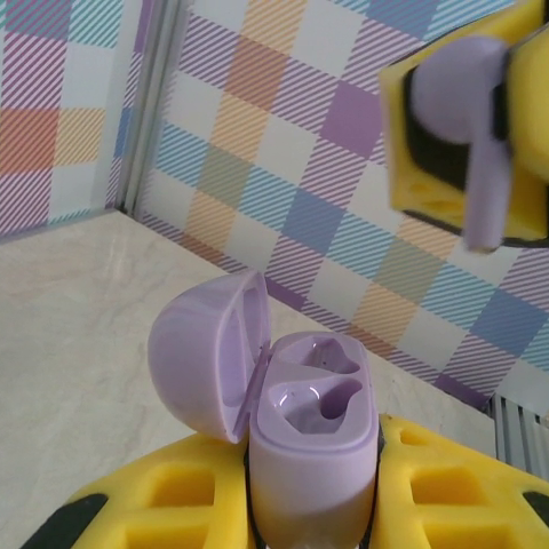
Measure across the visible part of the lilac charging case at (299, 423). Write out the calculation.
Actual size ≈ 4.6 cm
Edge pixels: (198, 286), (369, 517)
Size in pixels = √((369 − 198)² + (517 − 286)²) = 287 px
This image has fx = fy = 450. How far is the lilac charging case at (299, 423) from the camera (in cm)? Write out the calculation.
Depth = focal length × actual size ÷ size in pixels = 450 × 4.6 ÷ 287 = 7.2 cm
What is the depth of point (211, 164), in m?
0.78
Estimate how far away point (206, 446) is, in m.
0.07
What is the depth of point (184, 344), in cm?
6.7
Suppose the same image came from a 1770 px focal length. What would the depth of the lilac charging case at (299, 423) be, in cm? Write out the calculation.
Depth = focal length × actual size ÷ size in pixels = 1770 × 4.6 ÷ 287 = 28.4 cm
